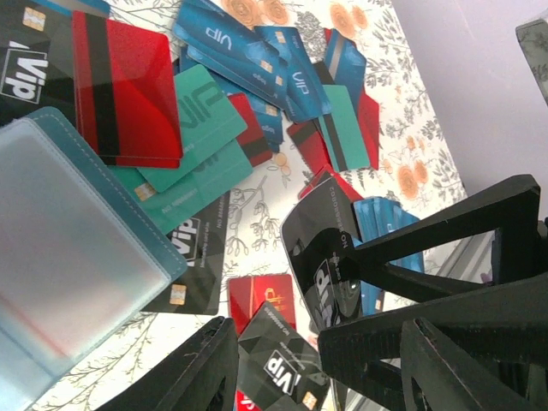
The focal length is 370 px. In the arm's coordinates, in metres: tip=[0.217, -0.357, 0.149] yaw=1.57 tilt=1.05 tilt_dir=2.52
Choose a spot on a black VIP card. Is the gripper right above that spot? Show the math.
Black VIP card: at (11, 50)
Going straight down, the gripper lands at: (124, 338)
Error right in the image ≈ -0.077 m
Error up in the image ≈ 0.134 m
Image right, in the arm's axes = (cos(yaw), sin(yaw)) = (cos(1.57), sin(1.57)) = (0.001, 1.000)
Image up, in the arm's axes = (-sin(yaw), cos(yaw)) = (-1.000, 0.001)
Move = error right * image right + error up * image up = -0.077 * (0.001, 1.000) + 0.134 * (-1.000, 0.001) = (-0.134, -0.077) m
Target = tip + move = (0.217, -0.357) + (-0.134, -0.077) = (0.083, -0.434) m
Distance to move = sqrt((-0.134)^2 + (-0.077)^2) = 0.155 m
Lined up (within 0.02 m)? 0.155 >= 0.02, so no
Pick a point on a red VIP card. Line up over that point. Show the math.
Red VIP card: at (124, 73)
Going straight down, the gripper lands at: (124, 338)
Error right in the image ≈ -0.027 m
Error up in the image ≈ 0.147 m
Image right, in the arm's axes = (cos(yaw), sin(yaw)) = (cos(1.57), sin(1.57)) = (0.001, 1.000)
Image up, in the arm's axes = (-sin(yaw), cos(yaw)) = (-1.000, 0.001)
Move = error right * image right + error up * image up = -0.027 * (0.001, 1.000) + 0.147 * (-1.000, 0.001) = (-0.147, -0.027) m
Target = tip + move = (0.217, -0.357) + (-0.147, -0.027) = (0.070, -0.384) m
Distance to move = sqrt((-0.147)^2 + (-0.027)^2) = 0.149 m
Already lined up (within 0.02 m)? 0.149 >= 0.02, so no
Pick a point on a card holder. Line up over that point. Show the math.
Card holder: at (63, 259)
Going straight down, the gripper lands at: (124, 338)
Error right in the image ≈ -0.039 m
Error up in the image ≈ 0.033 m
Image right, in the arm's axes = (cos(yaw), sin(yaw)) = (cos(1.57), sin(1.57)) = (0.001, 1.000)
Image up, in the arm's axes = (-sin(yaw), cos(yaw)) = (-1.000, 0.001)
Move = error right * image right + error up * image up = -0.039 * (0.001, 1.000) + 0.033 * (-1.000, 0.001) = (-0.033, -0.039) m
Target = tip + move = (0.217, -0.357) + (-0.033, -0.039) = (0.184, -0.396) m
Distance to move = sqrt((-0.033)^2 + (-0.039)^2) = 0.051 m
Already lined up (within 0.02 m)? 0.051 >= 0.02, so no
